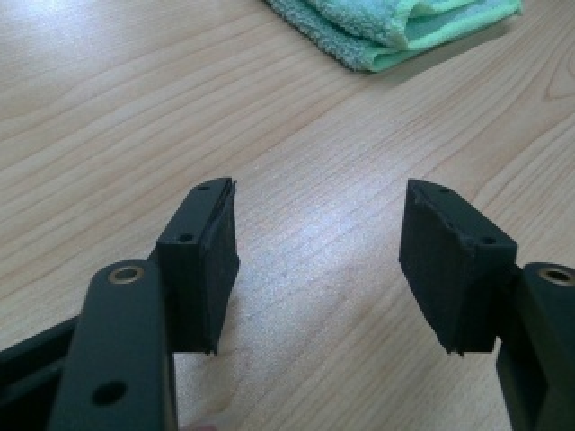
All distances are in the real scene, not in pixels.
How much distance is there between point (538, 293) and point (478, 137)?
0.377ft

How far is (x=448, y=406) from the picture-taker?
0.10m

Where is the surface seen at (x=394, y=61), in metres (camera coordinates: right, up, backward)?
(0.050, 0.072, -0.181)

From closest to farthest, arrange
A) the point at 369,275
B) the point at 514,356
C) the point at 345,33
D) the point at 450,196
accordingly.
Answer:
the point at 514,356, the point at 450,196, the point at 369,275, the point at 345,33

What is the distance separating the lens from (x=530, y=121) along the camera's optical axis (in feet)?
0.56

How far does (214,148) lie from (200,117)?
0.056ft

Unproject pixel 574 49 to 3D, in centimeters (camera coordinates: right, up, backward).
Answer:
(15.5, 9.0, -20.7)

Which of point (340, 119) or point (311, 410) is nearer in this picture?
point (311, 410)

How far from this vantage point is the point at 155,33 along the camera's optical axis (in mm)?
180

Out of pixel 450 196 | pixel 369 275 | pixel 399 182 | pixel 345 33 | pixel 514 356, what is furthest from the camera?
pixel 345 33

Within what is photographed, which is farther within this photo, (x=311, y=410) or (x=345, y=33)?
(x=345, y=33)

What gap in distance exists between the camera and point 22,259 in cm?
11.4

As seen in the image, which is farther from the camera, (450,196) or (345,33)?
(345,33)

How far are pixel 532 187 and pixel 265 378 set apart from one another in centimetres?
12.3

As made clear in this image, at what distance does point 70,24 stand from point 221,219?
0.503 ft

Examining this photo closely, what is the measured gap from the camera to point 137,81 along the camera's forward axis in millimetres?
160

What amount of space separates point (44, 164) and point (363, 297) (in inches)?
4.56

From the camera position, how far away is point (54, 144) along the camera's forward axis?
5.46 inches

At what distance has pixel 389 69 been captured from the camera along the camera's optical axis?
18.1 centimetres

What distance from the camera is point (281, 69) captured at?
174 mm

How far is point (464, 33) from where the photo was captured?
0.637ft

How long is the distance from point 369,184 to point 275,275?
0.166 feet

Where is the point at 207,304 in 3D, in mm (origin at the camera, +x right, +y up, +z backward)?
(-16, -17, -76)
